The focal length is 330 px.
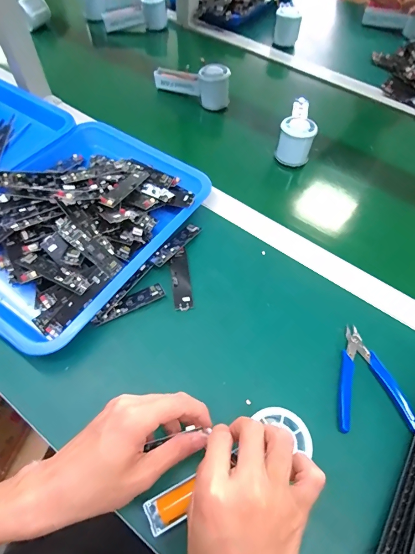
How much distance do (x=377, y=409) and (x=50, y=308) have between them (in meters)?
0.376

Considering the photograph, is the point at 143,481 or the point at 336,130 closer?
the point at 143,481

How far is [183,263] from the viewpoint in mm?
442

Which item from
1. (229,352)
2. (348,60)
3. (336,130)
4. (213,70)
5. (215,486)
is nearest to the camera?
(215,486)

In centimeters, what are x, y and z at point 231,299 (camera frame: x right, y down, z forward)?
(3.0, 2.8, 42.1)

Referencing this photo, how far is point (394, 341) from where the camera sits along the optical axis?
1.296 ft

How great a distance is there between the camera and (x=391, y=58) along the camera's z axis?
29.44 inches

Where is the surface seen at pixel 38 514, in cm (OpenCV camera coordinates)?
(-11.6, 16.3, 23.0)

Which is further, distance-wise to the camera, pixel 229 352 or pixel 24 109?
pixel 24 109

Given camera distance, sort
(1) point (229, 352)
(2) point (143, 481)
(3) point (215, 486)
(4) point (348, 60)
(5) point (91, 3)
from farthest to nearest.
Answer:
(4) point (348, 60) → (5) point (91, 3) → (1) point (229, 352) → (2) point (143, 481) → (3) point (215, 486)

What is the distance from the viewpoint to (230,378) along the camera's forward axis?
40.2 centimetres

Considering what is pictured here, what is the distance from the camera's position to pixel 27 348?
34.9cm

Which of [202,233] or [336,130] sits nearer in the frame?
[202,233]

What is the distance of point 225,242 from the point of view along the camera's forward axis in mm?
466

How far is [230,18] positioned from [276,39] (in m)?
0.117

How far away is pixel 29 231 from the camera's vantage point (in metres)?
0.401

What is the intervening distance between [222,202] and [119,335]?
0.245 metres

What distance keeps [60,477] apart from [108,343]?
0.170 metres

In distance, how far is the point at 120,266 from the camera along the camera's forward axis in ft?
1.326

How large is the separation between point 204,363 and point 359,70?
95.1 centimetres

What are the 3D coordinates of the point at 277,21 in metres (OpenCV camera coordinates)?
(0.158, -0.573, 0.749)

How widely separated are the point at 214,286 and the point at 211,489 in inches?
9.61

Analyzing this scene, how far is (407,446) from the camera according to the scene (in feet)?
1.084
